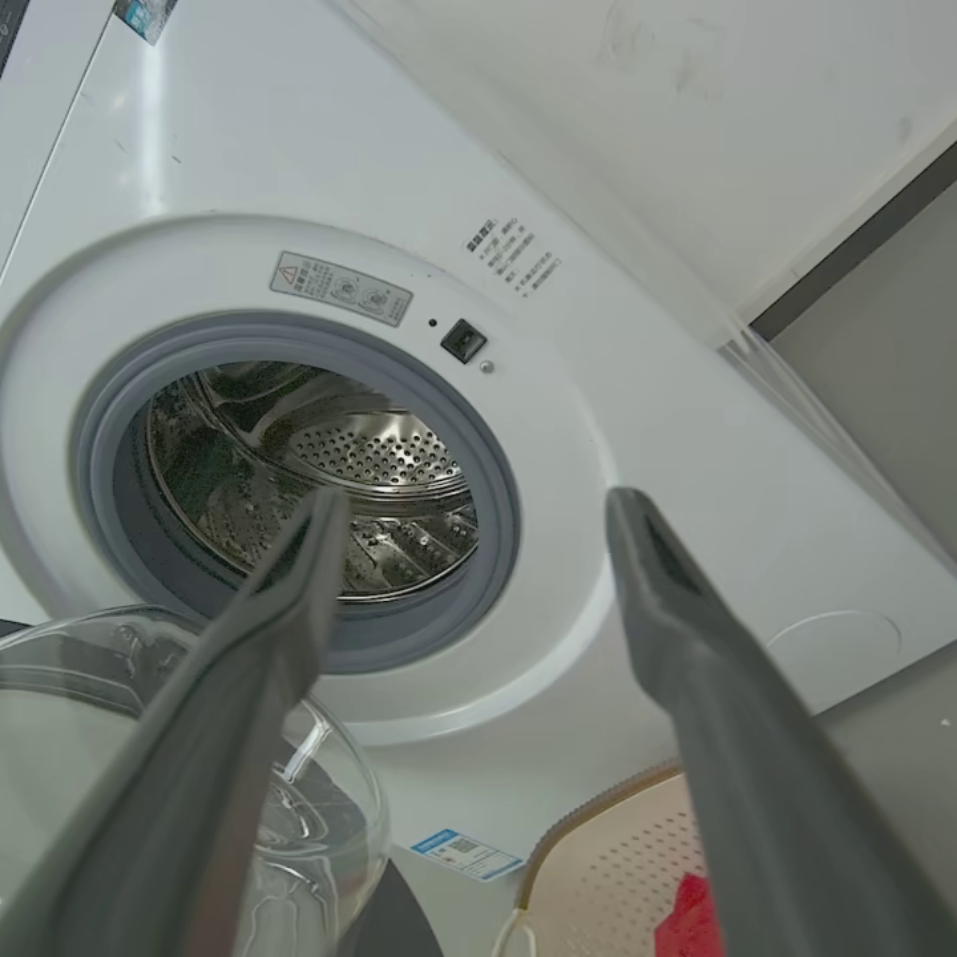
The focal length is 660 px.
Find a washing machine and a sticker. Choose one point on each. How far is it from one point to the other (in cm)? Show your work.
Washing machine: at (194, 290), depth: about 41.1 cm
Sticker: at (318, 281), depth: about 40.4 cm
Gap across the image: about 7.9 cm
Depth gap = 41.1 - 40.4 = 0.7 cm
Distance = sqrt(gap across the image^2 + depth gap^2) = sqrt(7.9^2 + 0.7^2) = 7.9 cm
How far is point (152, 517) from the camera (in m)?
0.572
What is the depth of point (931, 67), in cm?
78.9
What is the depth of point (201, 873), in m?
0.062
